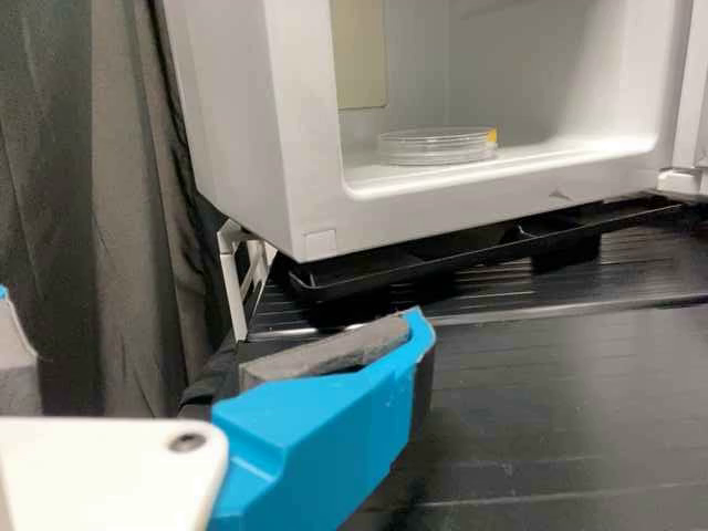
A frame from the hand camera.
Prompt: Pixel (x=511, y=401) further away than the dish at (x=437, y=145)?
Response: no

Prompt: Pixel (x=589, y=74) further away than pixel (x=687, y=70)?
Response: yes

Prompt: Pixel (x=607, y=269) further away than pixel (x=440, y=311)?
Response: yes

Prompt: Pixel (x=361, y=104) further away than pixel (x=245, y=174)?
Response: yes

